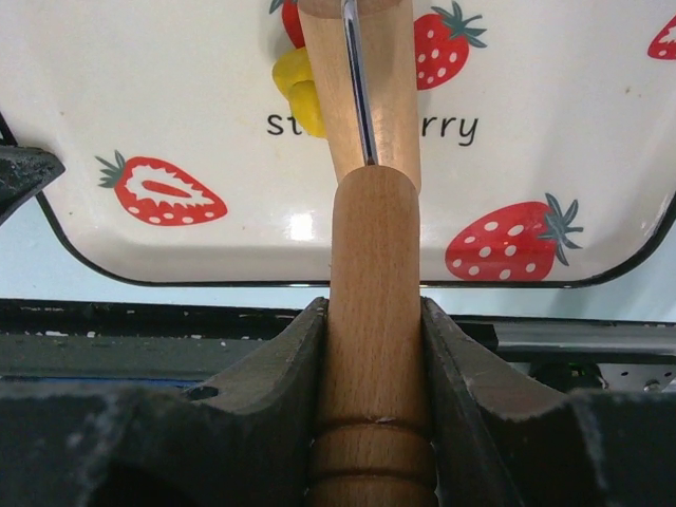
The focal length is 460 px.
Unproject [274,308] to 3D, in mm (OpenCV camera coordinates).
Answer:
(-46, 40, 334)

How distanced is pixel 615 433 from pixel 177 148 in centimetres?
24.4

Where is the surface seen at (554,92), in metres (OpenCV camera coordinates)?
(0.107, -0.080, 0.217)

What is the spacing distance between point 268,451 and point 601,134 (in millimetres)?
241

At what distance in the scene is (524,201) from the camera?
0.261 metres

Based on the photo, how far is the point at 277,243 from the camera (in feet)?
0.944

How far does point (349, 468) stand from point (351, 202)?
0.077 m

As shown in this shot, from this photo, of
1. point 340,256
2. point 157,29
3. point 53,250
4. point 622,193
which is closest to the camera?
point 340,256

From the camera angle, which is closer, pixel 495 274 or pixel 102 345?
pixel 495 274

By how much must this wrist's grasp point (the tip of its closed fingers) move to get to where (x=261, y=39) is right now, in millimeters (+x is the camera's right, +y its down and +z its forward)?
(-45, -113, 57)

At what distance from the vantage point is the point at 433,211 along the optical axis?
0.878 feet

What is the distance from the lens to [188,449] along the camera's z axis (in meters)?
0.047

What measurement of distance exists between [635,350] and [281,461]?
1.250 ft

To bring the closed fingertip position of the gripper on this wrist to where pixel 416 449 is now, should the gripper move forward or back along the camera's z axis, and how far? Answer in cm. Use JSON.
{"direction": "back", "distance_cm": 5.1}

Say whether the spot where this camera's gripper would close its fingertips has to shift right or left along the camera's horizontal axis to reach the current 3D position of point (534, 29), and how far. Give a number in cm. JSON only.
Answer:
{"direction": "right", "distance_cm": 7.7}

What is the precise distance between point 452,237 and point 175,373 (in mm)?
251

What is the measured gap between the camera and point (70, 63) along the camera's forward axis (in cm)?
21.6

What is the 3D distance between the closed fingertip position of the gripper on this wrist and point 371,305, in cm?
3.2

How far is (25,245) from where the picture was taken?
0.294 m

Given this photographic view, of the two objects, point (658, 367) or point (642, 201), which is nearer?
point (642, 201)

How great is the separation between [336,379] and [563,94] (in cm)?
19.1

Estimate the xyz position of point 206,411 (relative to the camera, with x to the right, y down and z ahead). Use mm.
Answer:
(-12, 15, 44)

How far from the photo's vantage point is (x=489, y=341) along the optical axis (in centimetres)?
35.2

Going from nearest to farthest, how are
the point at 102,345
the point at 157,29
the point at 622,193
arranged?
the point at 157,29
the point at 622,193
the point at 102,345

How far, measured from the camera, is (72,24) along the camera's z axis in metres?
0.205

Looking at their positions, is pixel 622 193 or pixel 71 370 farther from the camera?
pixel 71 370

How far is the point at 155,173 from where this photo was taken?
0.836ft
